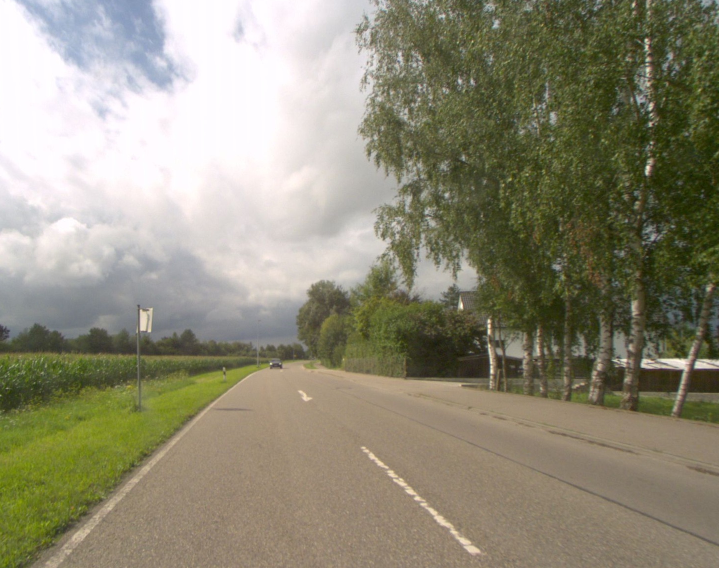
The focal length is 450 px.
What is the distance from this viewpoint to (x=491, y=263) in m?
15.1

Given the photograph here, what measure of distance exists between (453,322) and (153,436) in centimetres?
2050

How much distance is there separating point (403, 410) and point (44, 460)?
9.07 meters

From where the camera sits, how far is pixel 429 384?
858 inches

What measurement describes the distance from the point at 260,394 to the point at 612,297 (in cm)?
1195

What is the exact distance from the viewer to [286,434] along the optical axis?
8.63m

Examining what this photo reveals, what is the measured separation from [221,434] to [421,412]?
584 cm

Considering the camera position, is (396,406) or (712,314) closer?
(712,314)

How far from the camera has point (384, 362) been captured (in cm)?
2997

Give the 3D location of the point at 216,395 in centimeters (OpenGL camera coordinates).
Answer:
(-570, -436, -1693)

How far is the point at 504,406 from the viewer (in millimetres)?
13086

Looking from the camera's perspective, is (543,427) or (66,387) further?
(66,387)

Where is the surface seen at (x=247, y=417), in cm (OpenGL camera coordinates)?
(-294, -345, -1118)

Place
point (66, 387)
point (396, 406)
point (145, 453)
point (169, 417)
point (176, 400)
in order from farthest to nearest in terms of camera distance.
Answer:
point (66, 387)
point (176, 400)
point (396, 406)
point (169, 417)
point (145, 453)

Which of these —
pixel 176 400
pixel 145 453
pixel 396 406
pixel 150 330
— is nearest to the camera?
pixel 145 453

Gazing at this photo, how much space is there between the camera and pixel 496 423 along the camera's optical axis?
10650 mm

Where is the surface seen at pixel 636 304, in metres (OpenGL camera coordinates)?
(5.43, -0.53, -10.83)

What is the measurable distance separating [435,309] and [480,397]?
12627 millimetres

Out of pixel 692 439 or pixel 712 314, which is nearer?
pixel 692 439

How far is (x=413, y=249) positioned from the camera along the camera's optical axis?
583 inches

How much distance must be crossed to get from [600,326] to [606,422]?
11.6 feet

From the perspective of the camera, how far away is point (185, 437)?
8259 mm

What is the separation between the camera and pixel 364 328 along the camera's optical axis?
34185 millimetres
